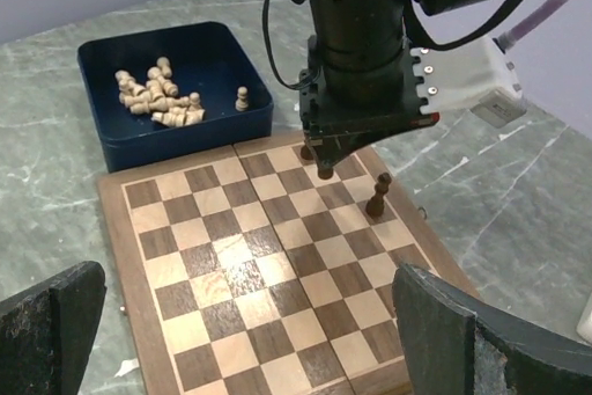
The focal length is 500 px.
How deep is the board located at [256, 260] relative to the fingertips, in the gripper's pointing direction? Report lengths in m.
about 0.172 m
